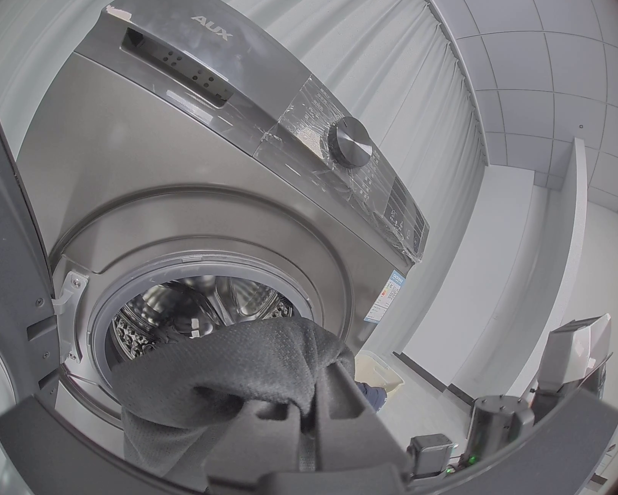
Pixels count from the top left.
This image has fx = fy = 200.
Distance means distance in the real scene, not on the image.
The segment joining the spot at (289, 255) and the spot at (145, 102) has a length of 21.3 cm.
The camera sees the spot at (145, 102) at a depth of 10.5 cm.
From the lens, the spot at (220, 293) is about 50.4 cm away.
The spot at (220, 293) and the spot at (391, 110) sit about 117.8 cm from each other.
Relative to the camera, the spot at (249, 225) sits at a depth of 20.0 cm.
